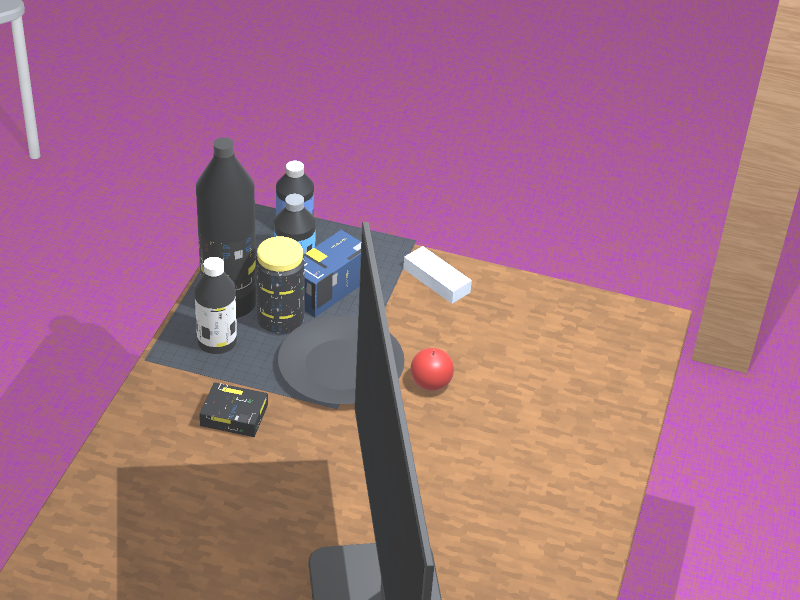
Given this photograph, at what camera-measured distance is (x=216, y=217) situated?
7.498ft

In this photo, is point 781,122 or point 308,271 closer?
point 308,271

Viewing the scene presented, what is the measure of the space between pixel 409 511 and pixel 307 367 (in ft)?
2.463

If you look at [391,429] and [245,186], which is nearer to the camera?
[391,429]

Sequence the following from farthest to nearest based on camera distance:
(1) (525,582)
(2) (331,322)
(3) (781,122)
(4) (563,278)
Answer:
(4) (563,278) → (3) (781,122) → (2) (331,322) → (1) (525,582)

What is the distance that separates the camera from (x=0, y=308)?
3.635 meters

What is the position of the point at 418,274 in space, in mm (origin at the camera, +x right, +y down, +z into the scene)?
(30, -42, 2508)

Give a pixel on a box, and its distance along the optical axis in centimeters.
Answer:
[233,409], 223.7 centimeters

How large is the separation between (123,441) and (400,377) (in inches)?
16.95

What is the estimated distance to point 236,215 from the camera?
228.7cm

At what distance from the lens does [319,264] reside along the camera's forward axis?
7.943 feet

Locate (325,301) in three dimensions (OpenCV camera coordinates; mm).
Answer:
(-119, 2, 2434)

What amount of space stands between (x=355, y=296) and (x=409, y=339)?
130 millimetres

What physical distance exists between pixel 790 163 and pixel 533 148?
1134mm

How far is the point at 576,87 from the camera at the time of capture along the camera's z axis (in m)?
4.459

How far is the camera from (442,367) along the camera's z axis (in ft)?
7.504

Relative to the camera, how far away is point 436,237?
12.839 ft

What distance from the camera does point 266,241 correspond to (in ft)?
7.689
